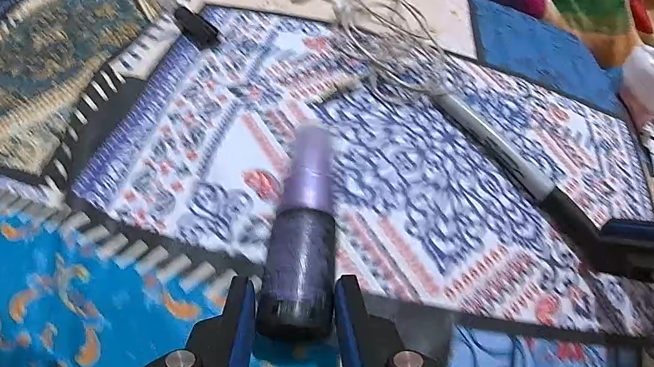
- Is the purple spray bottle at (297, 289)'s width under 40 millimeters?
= Yep
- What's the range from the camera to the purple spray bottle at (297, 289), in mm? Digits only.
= 120
